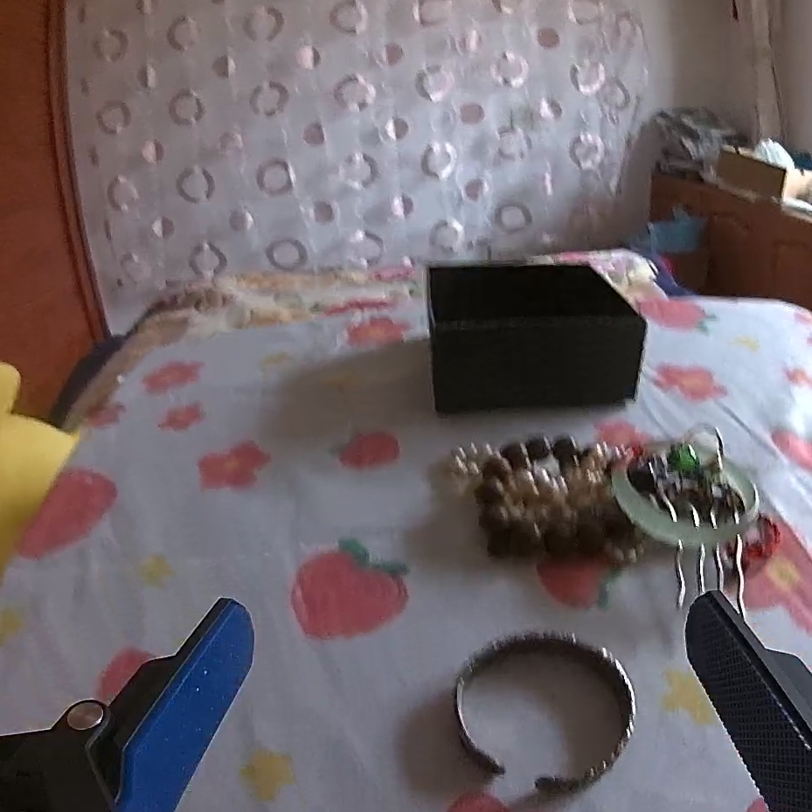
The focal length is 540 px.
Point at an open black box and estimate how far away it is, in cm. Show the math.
Position in the image: (535, 336)
Opposite edges: (429, 340), (645, 328)
Span in the image = sqrt((645 - 429)^2 + (340 - 328)^2) = 216 px
Actual span: about 12.5 cm
Depth = focal length * actual span / span in the image = 540 * 12.5 / 216 = 31.2 cm
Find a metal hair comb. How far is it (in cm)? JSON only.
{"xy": [703, 558], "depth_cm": 22.1}
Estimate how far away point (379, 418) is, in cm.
32.0
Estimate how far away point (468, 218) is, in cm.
205.4
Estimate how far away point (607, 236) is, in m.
2.180
